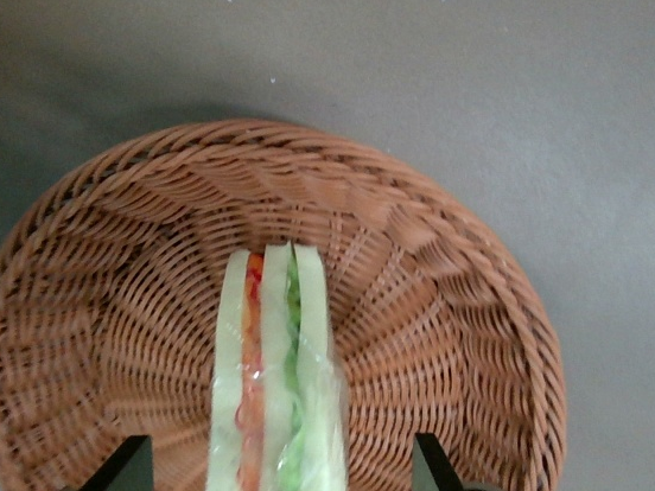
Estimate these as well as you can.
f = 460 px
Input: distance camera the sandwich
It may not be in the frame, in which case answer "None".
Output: Approx. 17.6 centimeters.
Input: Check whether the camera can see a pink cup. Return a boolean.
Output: False
